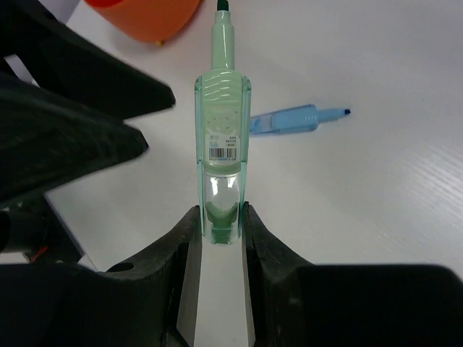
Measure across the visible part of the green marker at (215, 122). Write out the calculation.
True span ~ 2.5 cm
Edges: (195, 122), (249, 122)
Span in the image = 249 - 195 = 54 px
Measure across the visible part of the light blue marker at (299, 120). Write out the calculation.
True span ~ 2.6 cm
Edges: (297, 107), (301, 131)
Span in the image = sqrt((301 - 297)**2 + (131 - 107)**2) = 24 px
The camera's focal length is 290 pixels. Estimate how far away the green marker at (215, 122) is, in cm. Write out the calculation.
Distance from the camera = focal length * true span / span in the image = 290 * 2.5 / 54 = 13.4 cm
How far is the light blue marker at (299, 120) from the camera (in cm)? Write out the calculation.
Distance from the camera = focal length * true span / span in the image = 290 * 2.6 / 24 = 31.4 cm
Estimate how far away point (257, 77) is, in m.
0.34
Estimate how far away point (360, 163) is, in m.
0.27
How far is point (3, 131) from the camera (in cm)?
11.0
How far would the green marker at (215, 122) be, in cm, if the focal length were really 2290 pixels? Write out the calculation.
Distance from the camera = focal length * true span / span in the image = 2290 * 2.5 / 54 = 106.0 cm
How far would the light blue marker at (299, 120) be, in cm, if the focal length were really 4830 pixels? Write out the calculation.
Distance from the camera = focal length * true span / span in the image = 4830 * 2.6 / 24 = 523.2 cm
